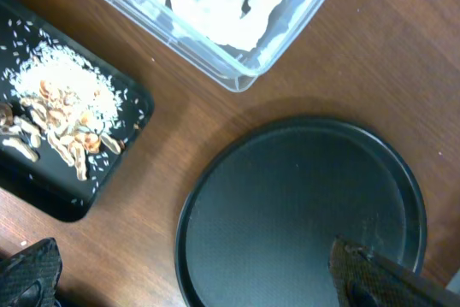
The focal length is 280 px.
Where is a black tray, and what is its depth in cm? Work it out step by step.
Location: (309, 182)
Edge pixels: (181, 212), (424, 210)
Apparent size = √((424 − 181)² + (212 − 210)²) = 243 px
Physical size ≈ 35.1 cm
Depth = focal length × physical size / apparent size = 280 × 35.1 / 243 = 40.4 cm
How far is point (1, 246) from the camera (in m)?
0.356
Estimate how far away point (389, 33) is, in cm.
38.7
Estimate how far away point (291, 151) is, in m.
0.384
